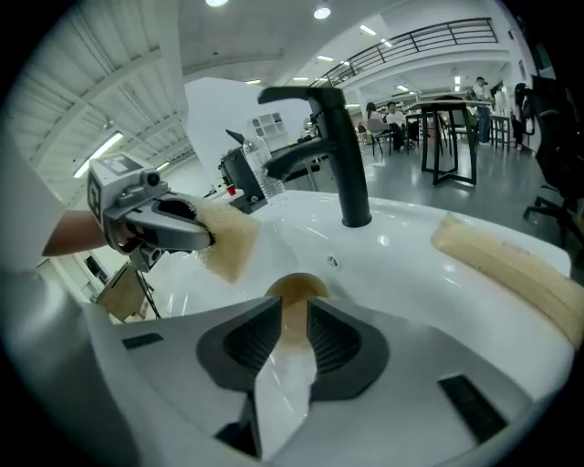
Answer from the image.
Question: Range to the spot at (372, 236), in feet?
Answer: The camera's distance to the spot at (372, 236) comes out to 0.5 feet.

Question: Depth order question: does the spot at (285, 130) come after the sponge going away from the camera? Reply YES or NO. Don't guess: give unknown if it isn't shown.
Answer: YES.

